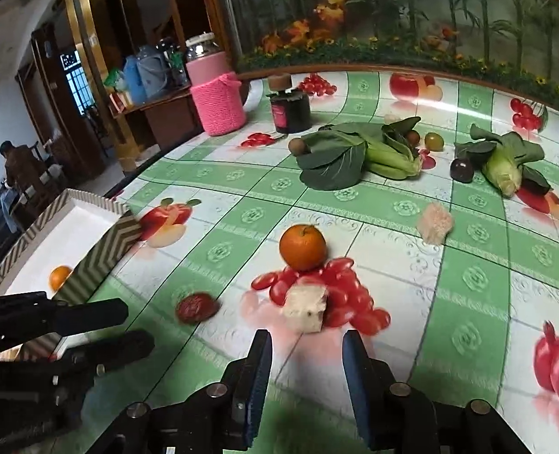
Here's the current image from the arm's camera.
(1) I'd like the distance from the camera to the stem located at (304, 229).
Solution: 17.7 cm
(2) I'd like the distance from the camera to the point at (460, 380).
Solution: 10.6 cm
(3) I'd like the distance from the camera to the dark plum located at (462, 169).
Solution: 23.0 cm
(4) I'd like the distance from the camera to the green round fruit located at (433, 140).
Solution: 28.5 cm
